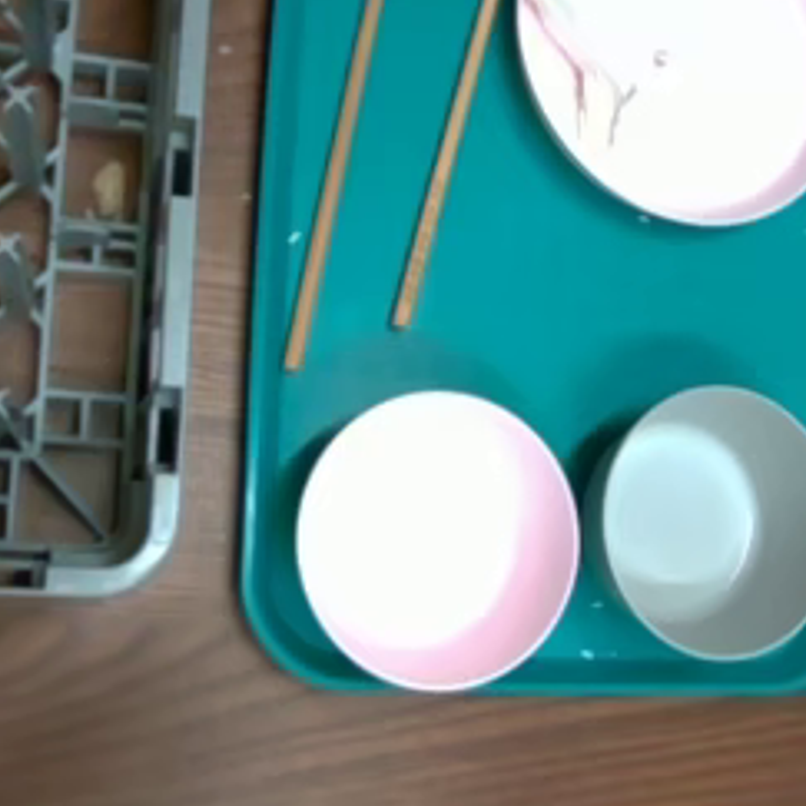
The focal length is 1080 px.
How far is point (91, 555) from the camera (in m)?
0.416
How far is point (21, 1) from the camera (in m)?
0.426
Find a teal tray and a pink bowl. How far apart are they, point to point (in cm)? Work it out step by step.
Teal tray: pixel (602, 306), depth ≈ 52.0 cm
Pink bowl: pixel (439, 505), depth ≈ 46.4 cm
Gap in the image plane ≈ 12.2 cm
Depth gap = 52.0 - 46.4 = 5.6 cm
Total distance = √(gap in the image plane² + depth gap²) = √(12.2² + 5.6²) = 13.4 cm
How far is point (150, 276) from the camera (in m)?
0.419
